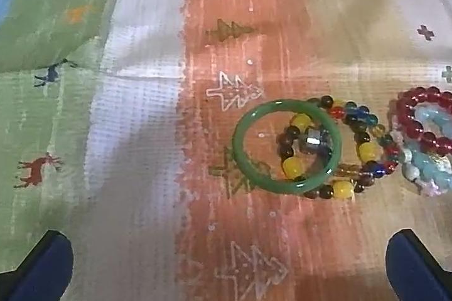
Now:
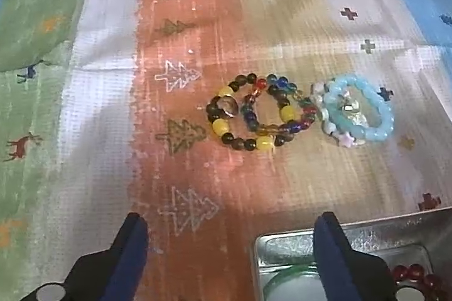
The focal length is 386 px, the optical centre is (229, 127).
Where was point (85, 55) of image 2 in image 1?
[120, 57]
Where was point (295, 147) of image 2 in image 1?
[374, 194]
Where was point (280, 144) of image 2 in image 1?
[359, 191]
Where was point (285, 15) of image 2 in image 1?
[359, 28]
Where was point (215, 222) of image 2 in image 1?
[283, 289]
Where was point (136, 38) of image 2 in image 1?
[183, 40]
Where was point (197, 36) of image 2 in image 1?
[258, 44]
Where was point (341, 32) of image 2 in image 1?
[420, 54]
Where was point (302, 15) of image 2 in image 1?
[377, 29]
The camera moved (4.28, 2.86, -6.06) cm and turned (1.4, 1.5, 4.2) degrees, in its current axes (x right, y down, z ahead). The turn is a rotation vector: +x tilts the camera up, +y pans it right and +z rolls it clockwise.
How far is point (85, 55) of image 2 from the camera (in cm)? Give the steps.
Match in image 1: (120, 57)
Lens distortion: too large to triangulate
Estimated depth ≈ 35.6 cm
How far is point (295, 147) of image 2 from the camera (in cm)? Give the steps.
Match in image 1: (374, 194)
Lens distortion: too large to triangulate
Estimated depth ≈ 31.1 cm
